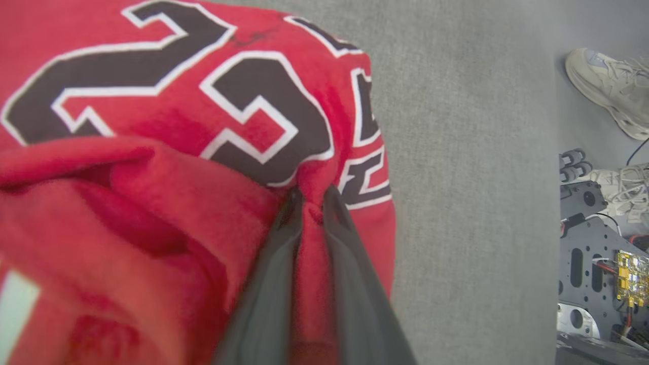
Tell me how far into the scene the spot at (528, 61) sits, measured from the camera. 7.3 inches
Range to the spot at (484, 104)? 6.5 inches
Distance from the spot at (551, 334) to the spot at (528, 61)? 7.6 inches
